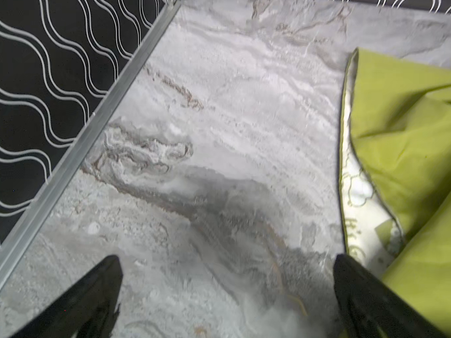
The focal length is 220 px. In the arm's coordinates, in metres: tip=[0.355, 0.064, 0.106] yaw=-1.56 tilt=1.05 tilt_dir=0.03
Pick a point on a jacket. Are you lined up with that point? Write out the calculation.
Jacket: pixel (449, 196)
Where the gripper would land if it went straight down: (234, 284)
Offset right in the image ≈ 0.178 m
Offset up in the image ≈ 0.053 m
Image right, in the arm's axes = (cos(yaw), sin(yaw)) = (cos(-1.56), sin(-1.56)) = (0.011, -1.000)
Image up, in the arm's axes = (-sin(yaw), cos(yaw)) = (1.000, 0.011)
Move = offset right × image right + offset up × image up = 0.178 × (0.011, -1.000) + 0.053 × (1.000, 0.011) = (0.055, -0.177) m
Goal = tip + move = (0.355, 0.064) + (0.055, -0.177) = (0.410, -0.113) m
Distance to move = √(0.055² + (-0.177)²) = 0.185 m
Lined up (within 0.02 m)? 0.185 ≥ 0.02, so no
